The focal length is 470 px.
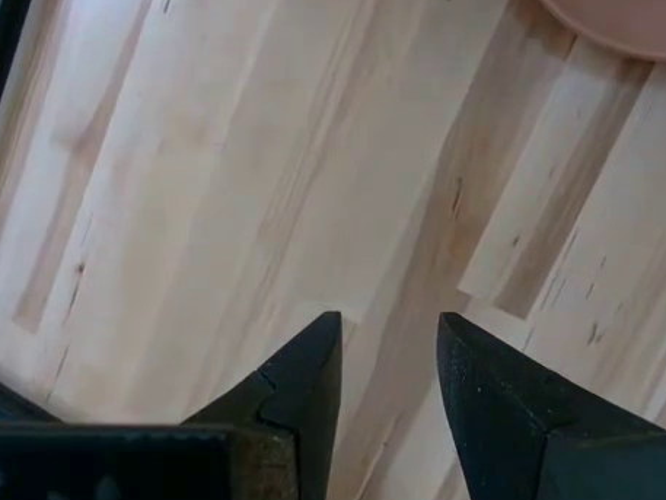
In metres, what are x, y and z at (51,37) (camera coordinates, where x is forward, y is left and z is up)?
(0.349, 0.204, 0.155)

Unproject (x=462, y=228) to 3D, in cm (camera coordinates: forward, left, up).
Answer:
(28.2, -7.8, 1.3)

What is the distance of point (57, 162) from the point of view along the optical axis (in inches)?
13.92

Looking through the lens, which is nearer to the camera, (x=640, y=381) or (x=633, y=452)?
(x=633, y=452)

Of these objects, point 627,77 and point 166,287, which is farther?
point 166,287

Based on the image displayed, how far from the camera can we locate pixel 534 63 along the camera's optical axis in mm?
267

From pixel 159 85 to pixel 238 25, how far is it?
69mm

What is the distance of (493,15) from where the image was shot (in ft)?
0.890

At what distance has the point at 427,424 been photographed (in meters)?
0.293

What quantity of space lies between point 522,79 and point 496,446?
0.250 metres

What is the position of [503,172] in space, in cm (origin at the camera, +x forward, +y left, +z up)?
(27.4, -10.1, 4.6)

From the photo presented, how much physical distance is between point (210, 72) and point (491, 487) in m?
0.309

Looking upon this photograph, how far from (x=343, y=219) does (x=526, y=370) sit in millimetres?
231

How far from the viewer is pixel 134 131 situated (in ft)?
1.102

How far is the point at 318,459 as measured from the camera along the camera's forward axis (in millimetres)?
73

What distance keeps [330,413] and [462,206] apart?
0.722 ft

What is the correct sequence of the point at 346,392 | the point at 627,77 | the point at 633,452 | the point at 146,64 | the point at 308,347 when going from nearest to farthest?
the point at 633,452, the point at 308,347, the point at 627,77, the point at 346,392, the point at 146,64

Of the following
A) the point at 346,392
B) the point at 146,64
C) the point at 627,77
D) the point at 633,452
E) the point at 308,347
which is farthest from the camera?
the point at 146,64

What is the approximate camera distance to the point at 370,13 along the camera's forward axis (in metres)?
0.290

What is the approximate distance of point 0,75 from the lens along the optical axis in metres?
0.357

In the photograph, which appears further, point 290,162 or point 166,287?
point 166,287

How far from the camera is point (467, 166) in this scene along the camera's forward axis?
27.9 centimetres

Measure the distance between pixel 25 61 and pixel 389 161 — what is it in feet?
0.929
